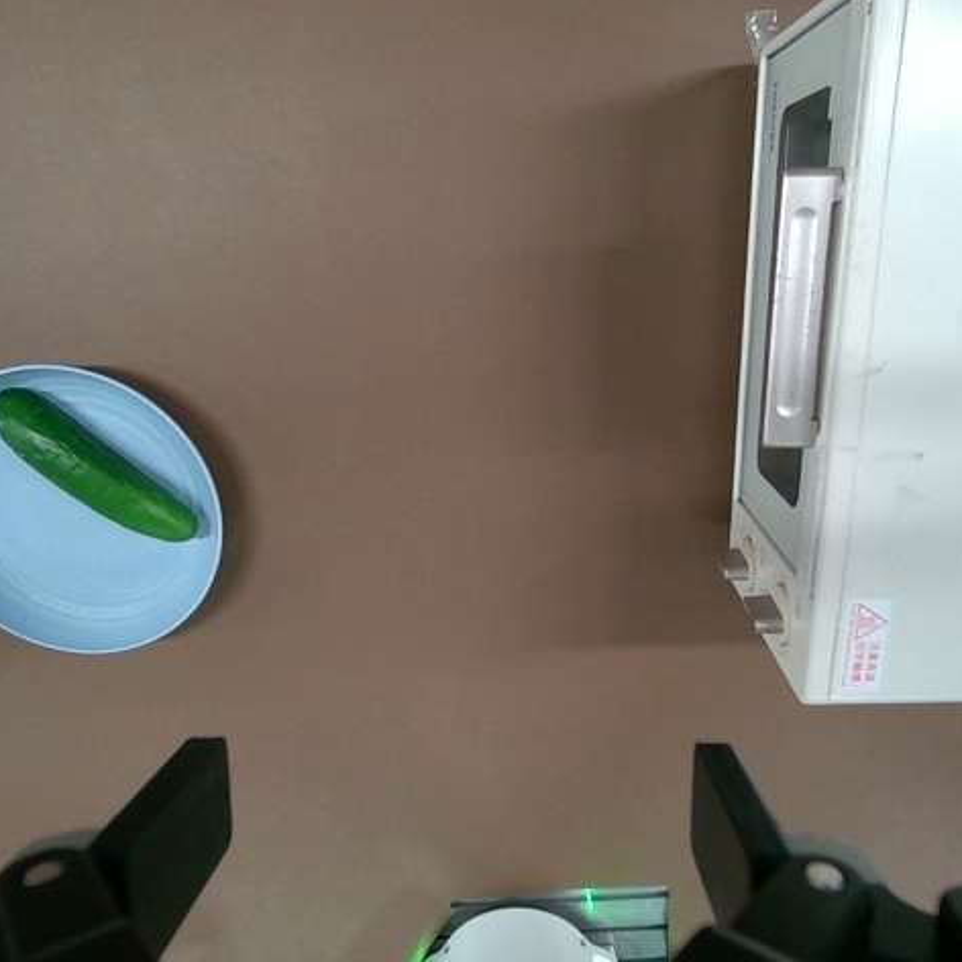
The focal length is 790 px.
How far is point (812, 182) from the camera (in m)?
0.361
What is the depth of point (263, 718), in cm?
65.4
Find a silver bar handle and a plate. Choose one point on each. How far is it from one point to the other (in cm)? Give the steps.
Silver bar handle: pixel (812, 188), depth ≈ 36.2 cm
Plate: pixel (60, 575), depth ≈ 60.4 cm
Offset across the image ≈ 53.6 cm
Depth offset = 60.4 - 36.2 = 24.2 cm
Distance = sqrt(offset across the image^2 + depth offset^2) = sqrt(53.6^2 + 24.2^2) = 58.8 cm
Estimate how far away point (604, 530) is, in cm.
61.1
